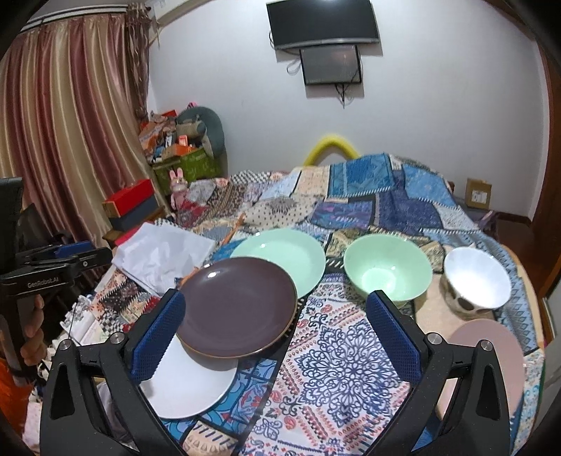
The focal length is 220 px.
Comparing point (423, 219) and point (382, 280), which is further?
point (423, 219)

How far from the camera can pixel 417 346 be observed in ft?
0.203

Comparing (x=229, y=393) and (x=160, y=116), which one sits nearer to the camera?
(x=229, y=393)

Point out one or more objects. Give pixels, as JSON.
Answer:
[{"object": "green plate", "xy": [280, 259]}]

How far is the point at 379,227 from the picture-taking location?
0.476 metres

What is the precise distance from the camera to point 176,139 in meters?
1.540

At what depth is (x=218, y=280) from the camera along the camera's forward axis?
35.1cm

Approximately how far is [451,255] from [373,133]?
1325mm

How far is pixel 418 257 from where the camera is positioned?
29.4cm

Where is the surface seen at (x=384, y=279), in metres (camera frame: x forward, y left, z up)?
(0.317, -0.179, -0.076)

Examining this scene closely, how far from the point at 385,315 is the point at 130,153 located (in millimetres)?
1892

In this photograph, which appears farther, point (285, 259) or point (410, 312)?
point (285, 259)

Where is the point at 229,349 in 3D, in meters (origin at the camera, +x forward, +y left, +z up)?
(0.240, 0.056, -0.146)

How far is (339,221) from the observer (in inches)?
19.52

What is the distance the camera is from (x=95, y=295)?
603mm

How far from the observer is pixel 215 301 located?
1.055 ft

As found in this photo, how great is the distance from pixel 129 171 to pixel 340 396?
6.125 ft

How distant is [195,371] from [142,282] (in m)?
0.537
